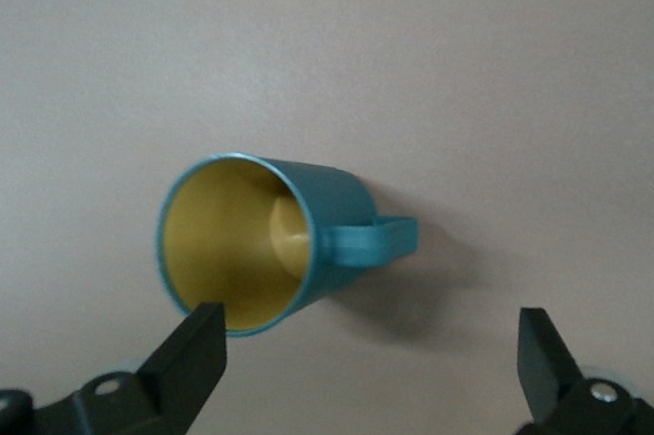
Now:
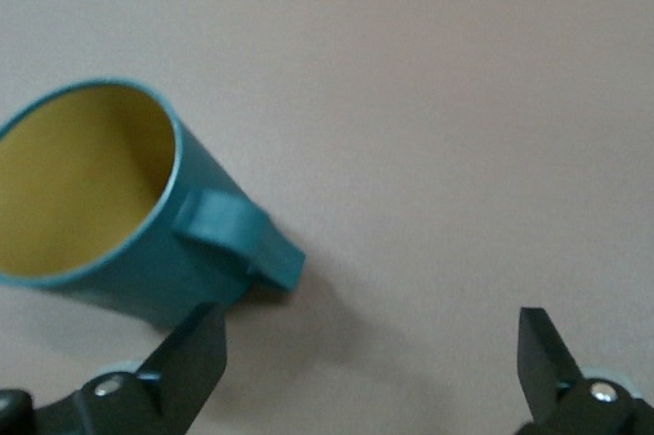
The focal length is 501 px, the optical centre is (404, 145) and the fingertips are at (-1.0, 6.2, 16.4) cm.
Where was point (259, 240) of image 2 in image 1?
[389, 249]
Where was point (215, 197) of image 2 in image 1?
[345, 231]
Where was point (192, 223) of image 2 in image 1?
[336, 256]
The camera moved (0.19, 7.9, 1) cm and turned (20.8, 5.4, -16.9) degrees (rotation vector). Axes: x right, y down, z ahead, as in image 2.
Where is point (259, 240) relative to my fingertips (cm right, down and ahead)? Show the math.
Same point in image 1: (389, 249)
Lens distortion: small
Corrected for the turn = (389, 249) rotated by (-20.8, -5.4, 16.9) degrees = (271, 445)
Parallax in y = 445 − 240 = 205 px
Pixels from centre = 445 − 145 = 300 px
Depth = (focal length × move down − pixels from centre × move ahead) ÷ parallax = (501 × 7.9 − 300 × 1) ÷ 205 = (3957.9 − 300) ÷ 205 = 3657.9 ÷ 205 = 17.8 cm
Right of the camera = (x − centre x) × depth ÷ focal length = (259 − 404) × 17.8 ÷ 501 = -5.2 cm
Down from the camera = (y − centre y) × depth ÷ focal length = (240 − 145) × 17.8 ÷ 501 = 3.4 cm
From the fingertips = (right, down, depth) − fingertips = (-5.2, 3.4, 17.8) − (-1.0, 6.2, 16.4) = (-4.2, -2.8, 1.4) cm
Would closing now pinch that exact spot? no
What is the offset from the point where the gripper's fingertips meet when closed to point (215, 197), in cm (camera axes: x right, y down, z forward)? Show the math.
Same point in image 1: (345, 231)
Lens distortion: small
Corrected for the turn = (345, 231) rotated by (-20.8, -5.4, 16.9) degrees = (229, 408)
Parallax in y = 408 − 197 = 211 px
Pixels from centre = 408 − 145 = 263 px
Depth = (focal length × move down − pixels from centre × move ahead) ÷ parallax = (501 × 7.9 − 263 × 1) ÷ 211 = (3957.9 − 263) ÷ 211 = 3694.9 ÷ 211 = 17.5 cm
Right of the camera = (x − centre x) × depth ÷ focal length = (215 − 404) × 17.5 ÷ 501 = -6.6 cm
Down from the camera = (y − centre y) × depth ÷ focal length = (197 − 145) × 17.5 ÷ 501 = 1.8 cm
From the fingertips = (right, down, depth) − fingertips = (-6.6, 1.8, 17.5) − (-1.0, 6.2, 16.4) = (-5.6, -4.4, 1.1) cm
Would closing now pinch that exact spot? no
